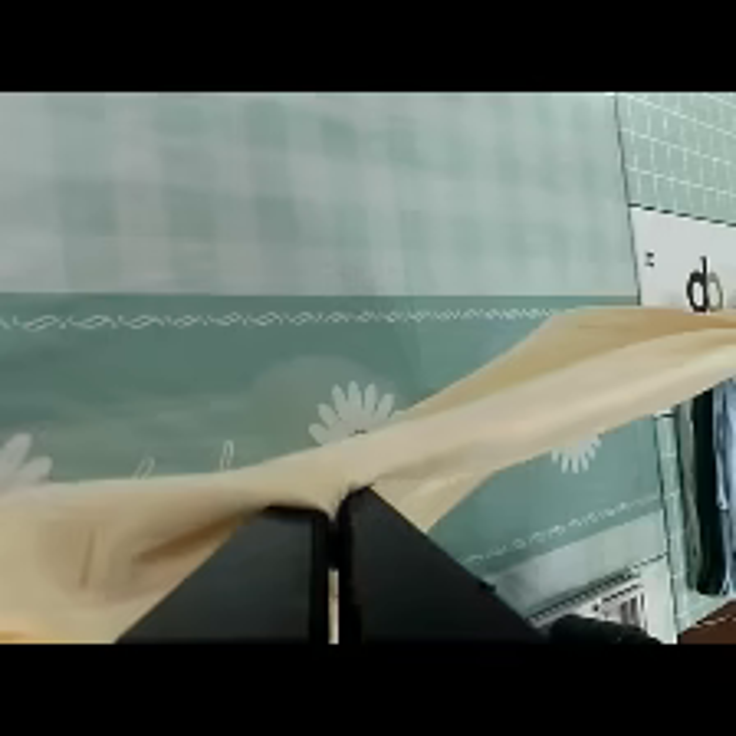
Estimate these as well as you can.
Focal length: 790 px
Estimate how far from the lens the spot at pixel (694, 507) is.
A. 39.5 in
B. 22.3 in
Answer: A.
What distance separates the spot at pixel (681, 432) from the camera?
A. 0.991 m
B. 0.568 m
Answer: A.
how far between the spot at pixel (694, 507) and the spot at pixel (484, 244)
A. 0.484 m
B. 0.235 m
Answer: A.
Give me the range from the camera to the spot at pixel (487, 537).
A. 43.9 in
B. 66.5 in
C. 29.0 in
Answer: C.
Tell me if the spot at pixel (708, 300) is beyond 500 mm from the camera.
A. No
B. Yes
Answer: B.
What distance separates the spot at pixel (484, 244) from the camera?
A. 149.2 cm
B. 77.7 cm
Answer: B.
